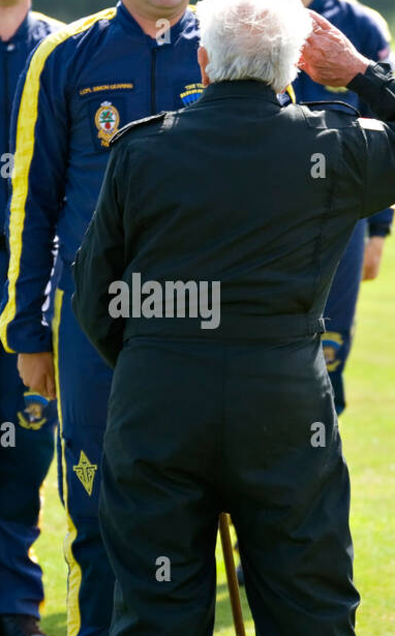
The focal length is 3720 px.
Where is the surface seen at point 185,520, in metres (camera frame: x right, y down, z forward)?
(-0.03, 0.53, 9.75)

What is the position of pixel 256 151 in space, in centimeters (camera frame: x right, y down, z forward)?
(15, -43, 952)

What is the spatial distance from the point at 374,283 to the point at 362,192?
93.6 feet

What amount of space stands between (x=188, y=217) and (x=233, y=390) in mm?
458

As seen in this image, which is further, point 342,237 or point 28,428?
point 28,428

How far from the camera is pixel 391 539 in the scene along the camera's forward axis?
1783cm

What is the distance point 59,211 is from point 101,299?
202cm

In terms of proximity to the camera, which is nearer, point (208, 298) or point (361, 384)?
point (208, 298)

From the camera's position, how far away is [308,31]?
983 centimetres

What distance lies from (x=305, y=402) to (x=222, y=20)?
1016mm

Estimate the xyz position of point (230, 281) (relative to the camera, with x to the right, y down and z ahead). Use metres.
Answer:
(0.08, -0.09, 9.48)

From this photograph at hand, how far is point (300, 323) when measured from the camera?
9.65 m

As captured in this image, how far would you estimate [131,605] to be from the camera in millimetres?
9868

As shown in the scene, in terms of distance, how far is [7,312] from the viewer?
11.9 meters

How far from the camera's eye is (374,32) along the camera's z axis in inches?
663

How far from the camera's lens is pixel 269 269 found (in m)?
9.50

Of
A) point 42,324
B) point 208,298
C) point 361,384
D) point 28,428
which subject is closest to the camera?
point 208,298

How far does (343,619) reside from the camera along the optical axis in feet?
32.1

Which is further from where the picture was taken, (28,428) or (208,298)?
(28,428)

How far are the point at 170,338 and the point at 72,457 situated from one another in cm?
208

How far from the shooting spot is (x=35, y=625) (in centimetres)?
1457

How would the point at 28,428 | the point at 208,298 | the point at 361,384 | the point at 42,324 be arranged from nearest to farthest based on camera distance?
the point at 208,298 < the point at 42,324 < the point at 28,428 < the point at 361,384

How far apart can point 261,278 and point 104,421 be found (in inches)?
77.6
